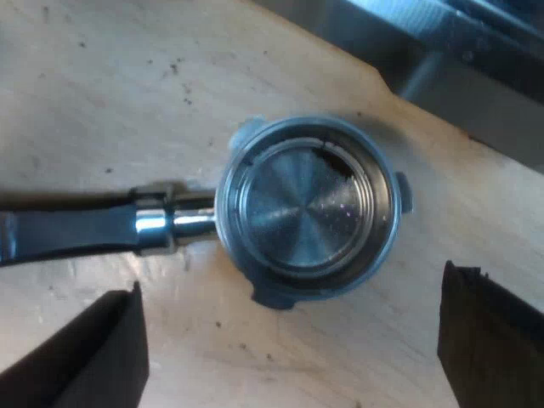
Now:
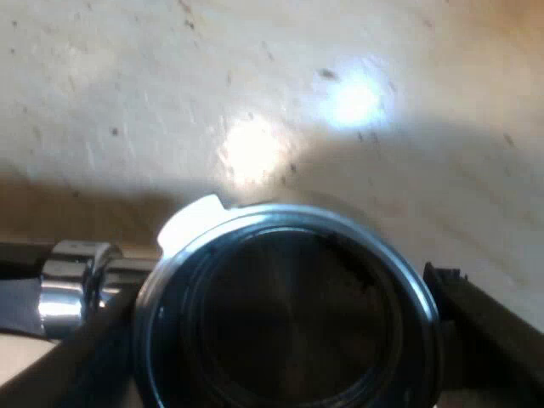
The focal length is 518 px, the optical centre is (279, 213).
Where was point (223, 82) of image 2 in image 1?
[206, 142]
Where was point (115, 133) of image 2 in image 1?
[110, 170]
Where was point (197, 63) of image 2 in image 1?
[189, 127]
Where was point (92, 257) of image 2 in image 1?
moved
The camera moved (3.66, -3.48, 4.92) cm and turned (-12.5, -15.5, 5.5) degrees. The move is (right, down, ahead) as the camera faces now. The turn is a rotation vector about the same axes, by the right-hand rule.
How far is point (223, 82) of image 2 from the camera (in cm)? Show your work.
Match in image 1: (206, 142)
Lens distortion: small
Corrected for the turn = (206, 142) rotated by (12.5, 15.5, -5.5) degrees = (335, 22)
Parallax in x = 335 - 223 = 112 px
Pixels from centre = 335 - 279 = 56 px
Depth = (focal length × move right - pixels from centre × move ahead) / parallax = (518 × 3.66 - 56 × 4.92) / 112 = (1895.88 - 275.52) / 112 = 1620.36 / 112 = 14.5 cm
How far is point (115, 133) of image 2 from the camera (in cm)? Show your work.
Match in image 1: (110, 170)
Lens distortion: small
Corrected for the turn = (110, 170) rotated by (12.5, 15.5, -5.5) degrees = (244, 67)
Parallax in x = 244 - 115 = 129 px
Pixels from centre = 244 - 279 = -35 px
Depth = (focal length × move right - pixels from centre × move ahead) / parallax = (518 × 3.66 - (-35) × 4.92) / 129 = (1895.88 - (-172.2)) / 129 = 2068.08 / 129 = 16.0 cm
